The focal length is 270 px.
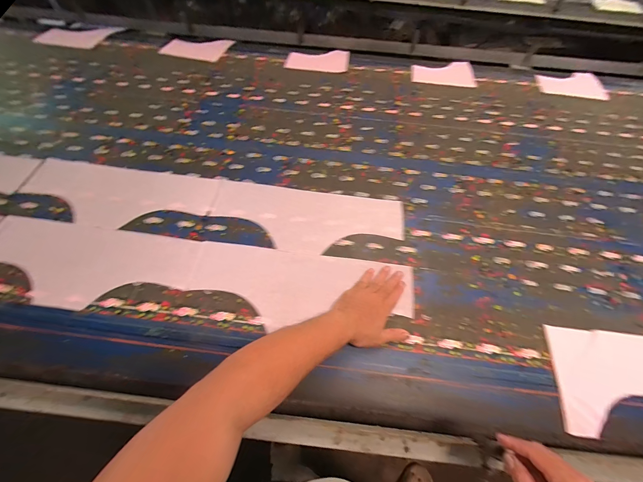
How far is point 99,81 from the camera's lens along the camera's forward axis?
1.076 meters

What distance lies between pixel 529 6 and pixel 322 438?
229.5cm

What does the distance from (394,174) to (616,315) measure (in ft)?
1.916

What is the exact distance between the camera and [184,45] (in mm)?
1110

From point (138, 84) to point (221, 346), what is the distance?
3.353ft

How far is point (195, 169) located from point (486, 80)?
1.135 meters

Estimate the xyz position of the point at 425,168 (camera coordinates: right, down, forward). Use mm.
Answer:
(301, -212, 795)

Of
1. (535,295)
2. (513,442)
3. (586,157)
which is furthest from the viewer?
(586,157)

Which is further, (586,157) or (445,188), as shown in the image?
(586,157)

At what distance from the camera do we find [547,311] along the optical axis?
1.914 ft

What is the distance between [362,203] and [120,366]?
613 mm

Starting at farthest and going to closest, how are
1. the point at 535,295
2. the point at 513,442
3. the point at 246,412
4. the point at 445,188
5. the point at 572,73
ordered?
the point at 572,73 > the point at 445,188 > the point at 535,295 > the point at 513,442 > the point at 246,412

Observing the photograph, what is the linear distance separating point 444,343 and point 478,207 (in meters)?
0.384

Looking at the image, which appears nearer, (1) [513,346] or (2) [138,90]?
(1) [513,346]

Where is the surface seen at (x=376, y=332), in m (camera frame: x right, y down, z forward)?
(0.103, 0.170, 0.508)

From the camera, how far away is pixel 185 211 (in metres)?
0.689

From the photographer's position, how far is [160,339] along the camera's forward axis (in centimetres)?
52.6

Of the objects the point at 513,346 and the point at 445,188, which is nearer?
the point at 513,346

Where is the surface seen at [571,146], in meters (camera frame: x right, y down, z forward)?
(0.800, -0.301, 0.875)

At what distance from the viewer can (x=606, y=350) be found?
0.532 m

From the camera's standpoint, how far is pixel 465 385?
0.513m

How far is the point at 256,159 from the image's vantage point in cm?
77.8

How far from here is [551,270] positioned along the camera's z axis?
634 mm
